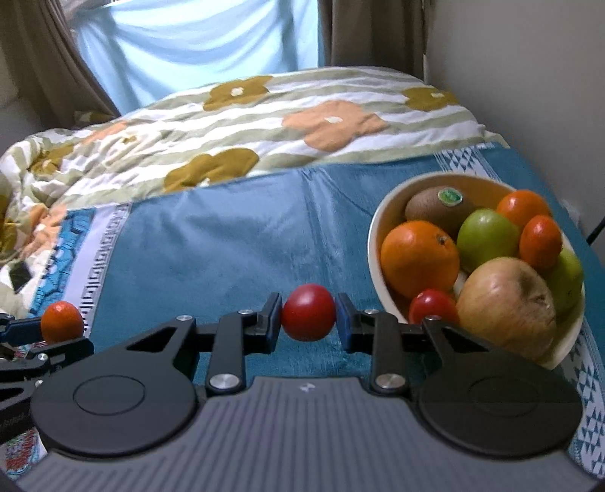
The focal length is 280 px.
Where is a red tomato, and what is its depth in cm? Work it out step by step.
Pixel: (309, 312)
Edge pixels: (307, 283), (309, 341)
Size in pixels = sqrt((309 - 307)^2 + (341 - 283)^2) = 58 px
Real size: about 2.7 cm
Distance from the camera = focal length * real size / size in pixels = 280 * 2.7 / 58 = 13.0 cm
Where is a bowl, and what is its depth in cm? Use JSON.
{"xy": [375, 242], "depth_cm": 19.6}
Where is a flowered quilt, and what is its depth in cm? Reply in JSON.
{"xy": [265, 121], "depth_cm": 78.3}
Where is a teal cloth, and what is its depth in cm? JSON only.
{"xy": [235, 250], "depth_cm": 24.6}
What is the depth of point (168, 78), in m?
1.214
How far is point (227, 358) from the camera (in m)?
0.067
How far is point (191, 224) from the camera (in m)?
0.273
